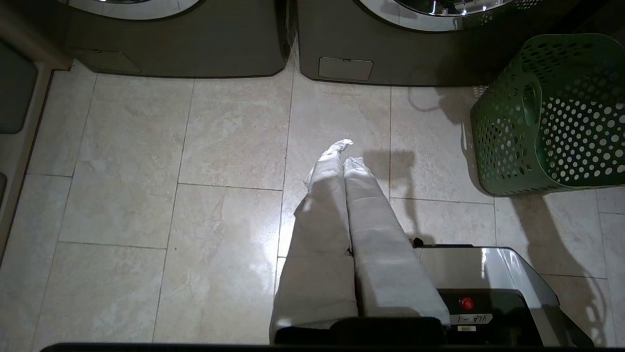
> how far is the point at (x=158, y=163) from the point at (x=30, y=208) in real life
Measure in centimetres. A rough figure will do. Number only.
43
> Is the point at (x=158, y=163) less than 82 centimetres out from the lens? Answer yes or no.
No
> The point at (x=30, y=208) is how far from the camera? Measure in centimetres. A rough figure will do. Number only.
102
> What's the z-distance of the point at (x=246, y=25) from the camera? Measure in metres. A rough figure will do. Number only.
0.84
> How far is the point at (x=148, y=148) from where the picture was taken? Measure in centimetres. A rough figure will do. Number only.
106
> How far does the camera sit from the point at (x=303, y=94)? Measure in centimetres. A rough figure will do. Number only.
110
